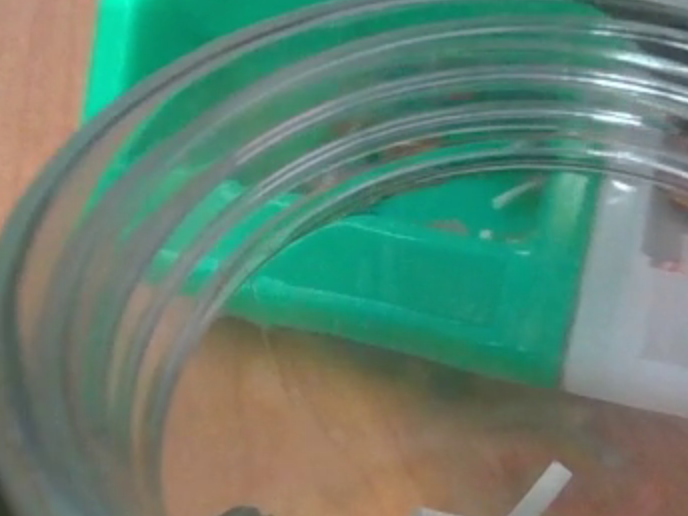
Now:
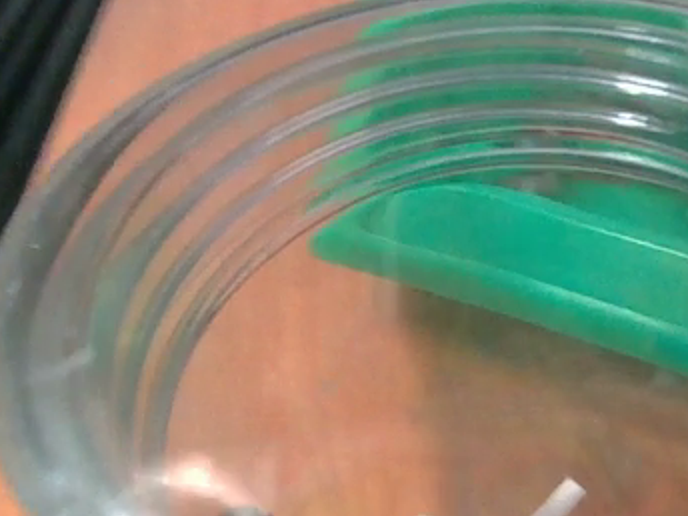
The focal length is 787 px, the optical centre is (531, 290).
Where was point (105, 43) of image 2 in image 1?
out of view
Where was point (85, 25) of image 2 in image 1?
out of view
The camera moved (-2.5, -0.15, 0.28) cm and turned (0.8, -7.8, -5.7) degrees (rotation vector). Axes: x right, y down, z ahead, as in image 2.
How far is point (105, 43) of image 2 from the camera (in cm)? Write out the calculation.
Match in image 1: out of view, so can't triangulate
Depth by eye ≈ 34.1 cm
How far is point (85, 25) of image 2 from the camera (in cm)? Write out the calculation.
Match in image 1: out of view, so can't triangulate
Depth by eye ≈ 39.9 cm
